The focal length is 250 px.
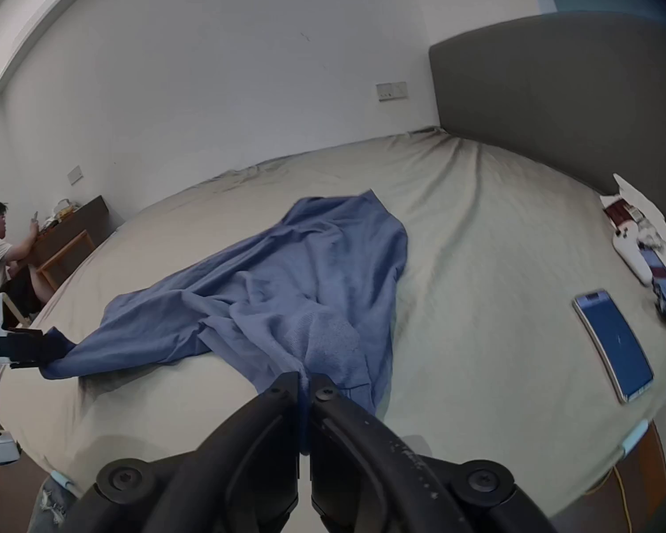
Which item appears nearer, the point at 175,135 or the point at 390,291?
the point at 390,291

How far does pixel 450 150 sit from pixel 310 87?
796mm

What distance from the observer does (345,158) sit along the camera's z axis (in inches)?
38.06

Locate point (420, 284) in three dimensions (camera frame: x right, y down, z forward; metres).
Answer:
(0.117, 0.024, 0.320)

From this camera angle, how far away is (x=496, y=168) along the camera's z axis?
2.006 feet

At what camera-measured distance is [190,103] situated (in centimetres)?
103.8

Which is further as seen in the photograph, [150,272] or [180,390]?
[150,272]

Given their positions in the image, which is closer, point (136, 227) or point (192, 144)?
point (136, 227)

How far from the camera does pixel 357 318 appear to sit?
261 millimetres

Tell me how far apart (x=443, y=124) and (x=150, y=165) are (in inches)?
68.57

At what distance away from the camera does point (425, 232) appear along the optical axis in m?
0.414

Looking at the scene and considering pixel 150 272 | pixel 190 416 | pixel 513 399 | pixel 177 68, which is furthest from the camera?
pixel 177 68

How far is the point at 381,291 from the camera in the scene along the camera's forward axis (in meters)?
0.299

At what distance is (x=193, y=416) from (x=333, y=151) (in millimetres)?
1175

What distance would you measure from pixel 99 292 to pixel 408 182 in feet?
3.018

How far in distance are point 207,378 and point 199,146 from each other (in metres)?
1.389

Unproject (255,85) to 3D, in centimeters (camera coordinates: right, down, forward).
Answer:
(-38.7, -95.8, 105.3)

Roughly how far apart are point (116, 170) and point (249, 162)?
3.131ft

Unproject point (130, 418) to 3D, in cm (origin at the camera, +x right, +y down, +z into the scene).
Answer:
(-25.0, 19.4, 20.6)

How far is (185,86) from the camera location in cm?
97.5

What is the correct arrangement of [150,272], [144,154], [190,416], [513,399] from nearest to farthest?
[513,399] → [190,416] → [150,272] → [144,154]

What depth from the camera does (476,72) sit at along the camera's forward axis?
0.714 m

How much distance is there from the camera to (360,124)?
4.059 ft
